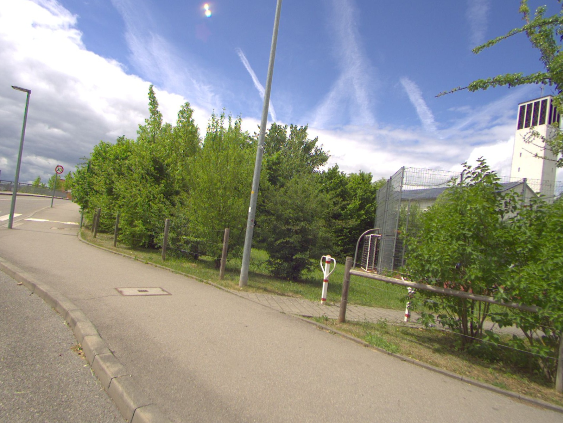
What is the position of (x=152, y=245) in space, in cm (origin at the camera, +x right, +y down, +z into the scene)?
(-464, 118, 1224)

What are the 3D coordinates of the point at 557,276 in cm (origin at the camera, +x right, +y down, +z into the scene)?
(304, 69, 399)

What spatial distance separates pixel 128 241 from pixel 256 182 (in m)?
5.97

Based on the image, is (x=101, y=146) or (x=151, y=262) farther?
(x=101, y=146)

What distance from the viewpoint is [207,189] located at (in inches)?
332

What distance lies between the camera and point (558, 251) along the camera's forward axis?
4379 mm

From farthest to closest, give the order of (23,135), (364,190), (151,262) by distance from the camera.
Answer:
(364,190) → (23,135) → (151,262)

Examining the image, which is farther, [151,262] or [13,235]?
[13,235]

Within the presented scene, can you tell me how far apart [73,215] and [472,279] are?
22.6 meters

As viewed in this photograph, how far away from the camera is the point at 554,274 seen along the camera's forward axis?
13.2 ft

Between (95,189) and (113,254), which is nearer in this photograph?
(113,254)

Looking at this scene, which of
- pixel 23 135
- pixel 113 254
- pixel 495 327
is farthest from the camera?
pixel 23 135

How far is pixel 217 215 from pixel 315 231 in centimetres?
246

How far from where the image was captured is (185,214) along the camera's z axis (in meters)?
10.7

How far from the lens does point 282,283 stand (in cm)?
804

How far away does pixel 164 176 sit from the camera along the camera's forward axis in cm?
1248

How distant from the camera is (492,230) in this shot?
15.2 feet

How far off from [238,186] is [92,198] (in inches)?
389

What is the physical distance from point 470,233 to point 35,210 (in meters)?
25.5

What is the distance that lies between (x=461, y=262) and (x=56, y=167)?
1045 inches

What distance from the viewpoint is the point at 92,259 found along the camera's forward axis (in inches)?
316

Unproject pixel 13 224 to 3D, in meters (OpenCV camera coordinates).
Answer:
(-12.05, 0.54, 14.98)

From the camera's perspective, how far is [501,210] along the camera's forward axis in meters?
5.04
